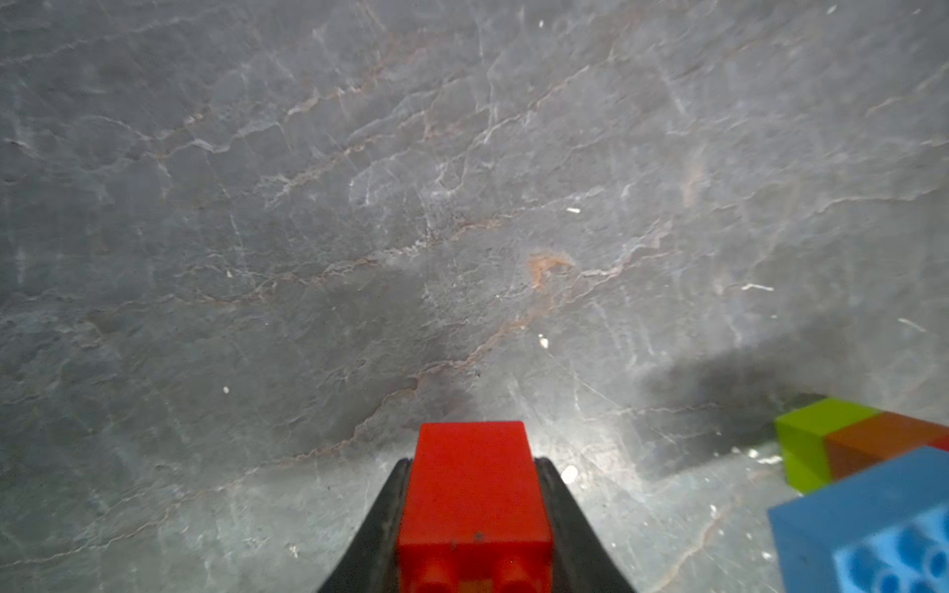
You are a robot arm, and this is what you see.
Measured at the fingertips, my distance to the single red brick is 2.5 cm.
